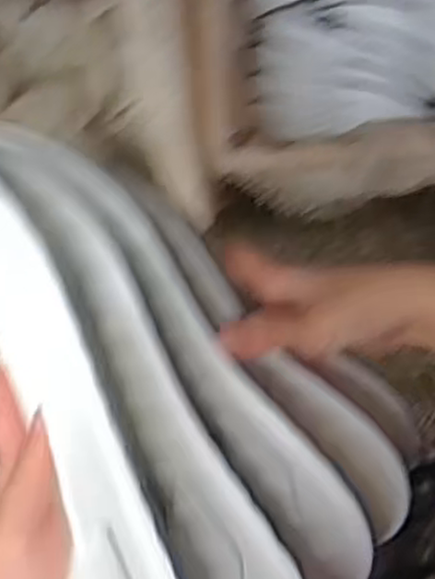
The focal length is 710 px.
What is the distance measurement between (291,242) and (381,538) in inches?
38.76

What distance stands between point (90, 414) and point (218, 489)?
6.6 centimetres

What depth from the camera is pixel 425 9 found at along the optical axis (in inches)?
37.91

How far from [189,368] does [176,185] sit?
1.774 ft

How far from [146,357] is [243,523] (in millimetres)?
82

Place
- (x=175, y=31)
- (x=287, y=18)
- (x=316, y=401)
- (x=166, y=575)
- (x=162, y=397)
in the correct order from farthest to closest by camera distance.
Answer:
(x=287, y=18) > (x=175, y=31) > (x=316, y=401) > (x=162, y=397) > (x=166, y=575)

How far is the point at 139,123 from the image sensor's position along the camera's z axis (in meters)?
0.855

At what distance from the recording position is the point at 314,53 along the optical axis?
1.044 metres

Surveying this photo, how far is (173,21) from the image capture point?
2.714ft

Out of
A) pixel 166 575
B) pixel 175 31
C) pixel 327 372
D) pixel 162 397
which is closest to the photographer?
pixel 166 575

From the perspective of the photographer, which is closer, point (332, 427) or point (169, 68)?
point (332, 427)

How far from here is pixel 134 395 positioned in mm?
330

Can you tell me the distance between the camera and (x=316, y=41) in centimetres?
103.6

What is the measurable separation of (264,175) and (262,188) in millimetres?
17

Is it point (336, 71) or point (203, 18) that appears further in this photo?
point (336, 71)

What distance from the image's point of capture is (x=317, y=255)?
137.0 cm

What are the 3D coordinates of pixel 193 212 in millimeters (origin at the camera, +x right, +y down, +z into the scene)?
(-28, -96, 879)

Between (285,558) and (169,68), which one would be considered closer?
(285,558)

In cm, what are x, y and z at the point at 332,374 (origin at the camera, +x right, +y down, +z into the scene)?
(7.1, 5.0, 44.3)

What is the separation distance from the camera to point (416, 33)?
0.981 meters

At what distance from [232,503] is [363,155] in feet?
1.973

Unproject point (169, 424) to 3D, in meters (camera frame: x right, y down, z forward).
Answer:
(-0.019, 0.057, 0.333)

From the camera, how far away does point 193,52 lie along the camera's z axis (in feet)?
2.778
